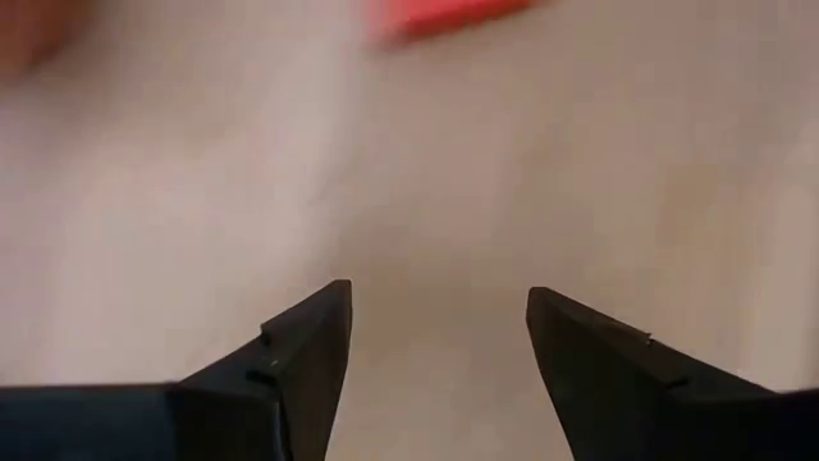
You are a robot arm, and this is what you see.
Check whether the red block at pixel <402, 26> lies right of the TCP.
No
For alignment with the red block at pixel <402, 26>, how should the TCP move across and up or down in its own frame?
Left: 1.5 cm, up: 7.8 cm
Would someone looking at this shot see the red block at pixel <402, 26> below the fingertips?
No
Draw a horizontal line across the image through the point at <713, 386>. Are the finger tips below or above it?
Above
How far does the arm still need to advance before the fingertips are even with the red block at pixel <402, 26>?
9.5 cm
